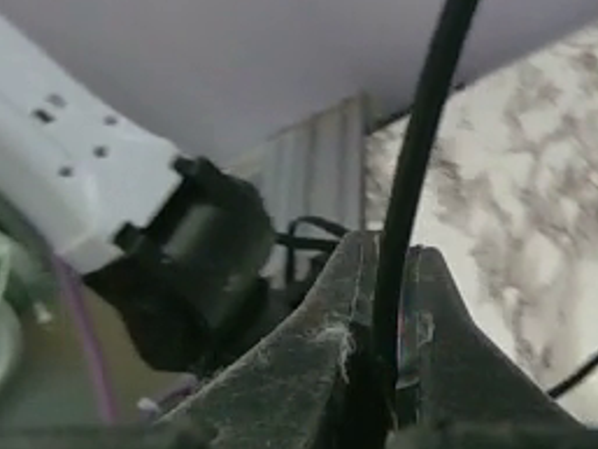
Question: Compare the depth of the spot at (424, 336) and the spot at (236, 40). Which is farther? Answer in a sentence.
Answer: From the camera's viewpoint, the farther of the spot at (424, 336) and the spot at (236, 40) is the spot at (236, 40).

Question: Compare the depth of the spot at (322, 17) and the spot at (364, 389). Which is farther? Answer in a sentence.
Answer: From the camera's viewpoint, the farther of the spot at (322, 17) and the spot at (364, 389) is the spot at (322, 17).

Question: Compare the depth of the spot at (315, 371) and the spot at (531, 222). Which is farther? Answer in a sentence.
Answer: From the camera's viewpoint, the farther of the spot at (315, 371) and the spot at (531, 222) is the spot at (531, 222).

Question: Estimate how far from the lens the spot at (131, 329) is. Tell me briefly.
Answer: The spot at (131, 329) is at a depth of 471 millimeters.

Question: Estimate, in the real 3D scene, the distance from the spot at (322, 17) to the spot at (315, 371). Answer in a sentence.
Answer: The vector from the spot at (322, 17) to the spot at (315, 371) has a length of 644 millimeters.

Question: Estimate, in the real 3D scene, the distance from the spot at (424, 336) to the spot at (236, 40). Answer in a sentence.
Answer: A string stretched from the spot at (424, 336) to the spot at (236, 40) would measure 655 millimeters.

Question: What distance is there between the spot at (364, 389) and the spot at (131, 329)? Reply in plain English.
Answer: Straight-line distance, the spot at (364, 389) to the spot at (131, 329): 392 millimeters.

